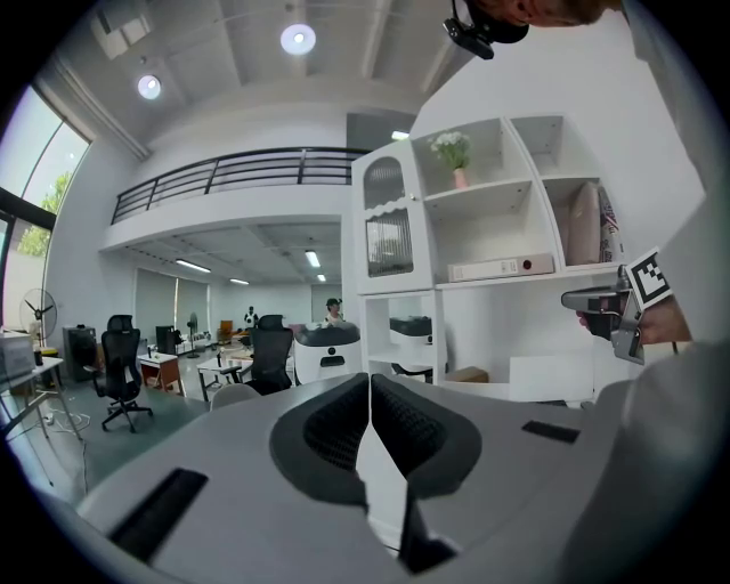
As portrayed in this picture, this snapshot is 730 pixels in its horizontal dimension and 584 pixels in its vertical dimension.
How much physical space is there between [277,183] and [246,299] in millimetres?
3760

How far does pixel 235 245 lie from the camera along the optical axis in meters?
2.94

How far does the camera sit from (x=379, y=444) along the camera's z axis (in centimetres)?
44.4

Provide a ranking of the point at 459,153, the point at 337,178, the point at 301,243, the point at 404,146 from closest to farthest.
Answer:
the point at 459,153 < the point at 404,146 < the point at 337,178 < the point at 301,243

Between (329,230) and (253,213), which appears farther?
(329,230)

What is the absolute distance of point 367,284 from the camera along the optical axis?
2.137ft

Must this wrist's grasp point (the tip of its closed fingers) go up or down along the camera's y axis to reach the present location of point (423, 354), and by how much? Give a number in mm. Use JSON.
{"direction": "down", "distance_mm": 198}

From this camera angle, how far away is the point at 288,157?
2104 millimetres

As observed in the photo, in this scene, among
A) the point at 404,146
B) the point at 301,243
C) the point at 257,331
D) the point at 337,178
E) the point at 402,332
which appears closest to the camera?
the point at 404,146

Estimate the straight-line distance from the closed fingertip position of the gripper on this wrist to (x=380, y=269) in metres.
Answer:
0.54

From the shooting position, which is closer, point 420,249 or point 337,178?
point 420,249

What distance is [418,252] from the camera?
0.55 metres

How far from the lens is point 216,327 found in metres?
4.22

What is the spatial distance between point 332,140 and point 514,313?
11.105 ft

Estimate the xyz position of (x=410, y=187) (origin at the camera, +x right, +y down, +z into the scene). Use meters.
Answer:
(0.154, -0.376, 0.570)

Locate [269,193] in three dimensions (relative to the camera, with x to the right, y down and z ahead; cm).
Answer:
(-125.3, -123.8, 186.3)

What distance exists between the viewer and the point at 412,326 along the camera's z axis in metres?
1.36

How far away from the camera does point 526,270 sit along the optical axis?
0.39 m

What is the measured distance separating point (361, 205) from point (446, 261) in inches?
17.83

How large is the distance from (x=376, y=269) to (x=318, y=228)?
8.297ft

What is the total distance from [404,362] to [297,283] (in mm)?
4345

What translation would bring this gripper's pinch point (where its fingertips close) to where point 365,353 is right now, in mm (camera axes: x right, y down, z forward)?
(-17, 196, 549)

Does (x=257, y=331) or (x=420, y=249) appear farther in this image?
(x=257, y=331)

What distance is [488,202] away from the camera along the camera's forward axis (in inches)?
20.95

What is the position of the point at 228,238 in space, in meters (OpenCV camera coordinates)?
(-2.582, -0.950, 2.627)

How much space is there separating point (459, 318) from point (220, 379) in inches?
125.16

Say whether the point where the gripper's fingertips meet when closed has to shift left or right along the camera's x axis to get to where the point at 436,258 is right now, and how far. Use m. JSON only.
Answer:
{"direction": "right", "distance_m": 0.233}
